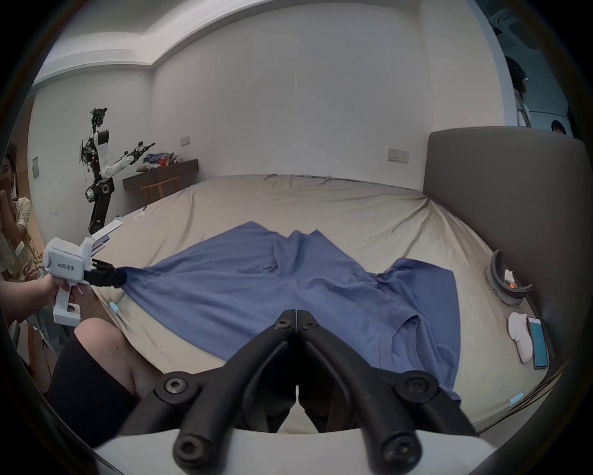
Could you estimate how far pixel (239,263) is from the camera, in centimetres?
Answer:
41.2 cm
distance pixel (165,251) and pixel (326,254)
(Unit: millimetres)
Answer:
495 mm
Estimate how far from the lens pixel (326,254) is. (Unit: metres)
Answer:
0.444 m
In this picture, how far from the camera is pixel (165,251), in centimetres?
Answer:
45.5 cm
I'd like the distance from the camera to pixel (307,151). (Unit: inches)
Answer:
52.6 in
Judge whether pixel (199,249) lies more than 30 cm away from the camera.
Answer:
yep
